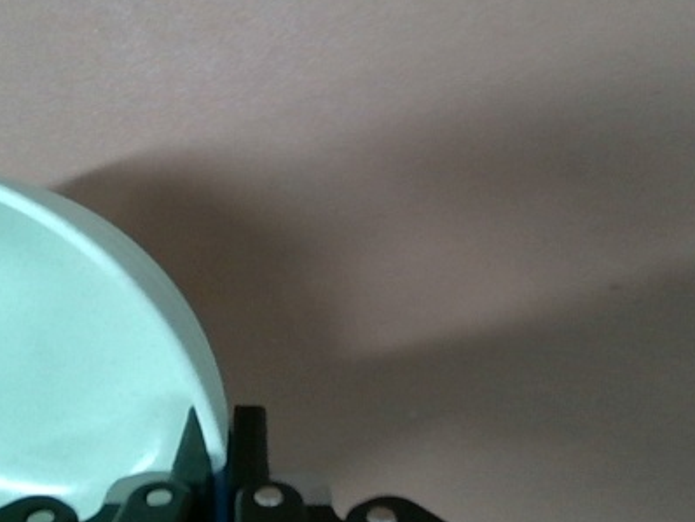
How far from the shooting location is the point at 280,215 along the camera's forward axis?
0.670 ft

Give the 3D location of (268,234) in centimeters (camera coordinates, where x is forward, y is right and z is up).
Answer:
(20.6, -2.5, 0.8)

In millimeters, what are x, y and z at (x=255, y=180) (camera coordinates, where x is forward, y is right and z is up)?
(202, -28, 24)

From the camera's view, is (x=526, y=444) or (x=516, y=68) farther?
(x=526, y=444)

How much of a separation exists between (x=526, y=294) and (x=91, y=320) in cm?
12.5

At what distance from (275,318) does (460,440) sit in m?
0.068

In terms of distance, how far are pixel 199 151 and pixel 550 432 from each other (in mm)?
135

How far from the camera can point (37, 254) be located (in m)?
0.174

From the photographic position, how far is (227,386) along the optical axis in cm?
22.0

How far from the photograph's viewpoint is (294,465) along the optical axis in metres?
0.223

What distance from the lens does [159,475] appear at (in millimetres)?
125

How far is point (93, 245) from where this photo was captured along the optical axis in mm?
131

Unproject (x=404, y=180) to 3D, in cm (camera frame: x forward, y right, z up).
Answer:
(19.8, 1.6, 2.4)

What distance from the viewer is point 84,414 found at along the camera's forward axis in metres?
0.193

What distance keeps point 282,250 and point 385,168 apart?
40 mm

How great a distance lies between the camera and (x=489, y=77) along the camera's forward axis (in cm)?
18.9

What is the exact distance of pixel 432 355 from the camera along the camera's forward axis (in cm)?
21.1

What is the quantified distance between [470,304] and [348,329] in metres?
0.037

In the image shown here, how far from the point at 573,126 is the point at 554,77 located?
1.5cm

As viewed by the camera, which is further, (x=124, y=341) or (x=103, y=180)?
(x=103, y=180)

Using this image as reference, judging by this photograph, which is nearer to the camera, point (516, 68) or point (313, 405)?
point (516, 68)
